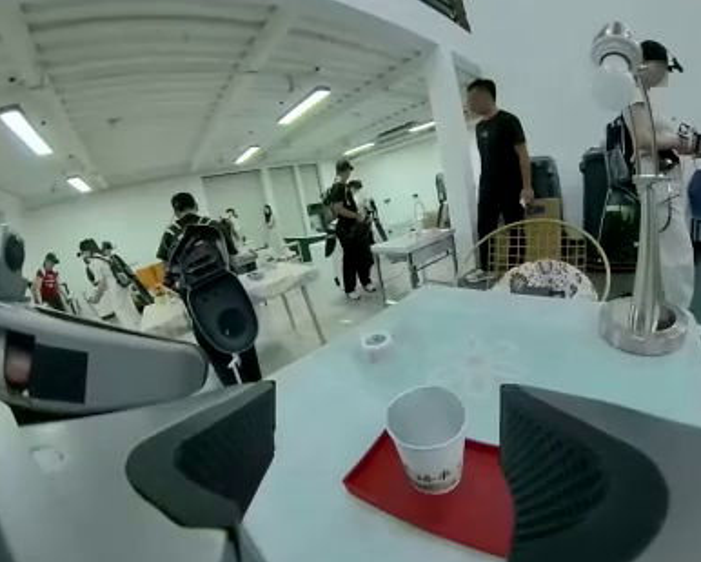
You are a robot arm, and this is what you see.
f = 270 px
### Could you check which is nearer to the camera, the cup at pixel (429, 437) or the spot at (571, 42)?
cup at pixel (429, 437)

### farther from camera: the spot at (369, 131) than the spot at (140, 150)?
Yep

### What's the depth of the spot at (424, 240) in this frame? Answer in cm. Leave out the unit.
214

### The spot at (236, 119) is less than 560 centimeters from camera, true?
Yep

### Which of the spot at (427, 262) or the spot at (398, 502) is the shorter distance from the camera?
spot at (398, 502)

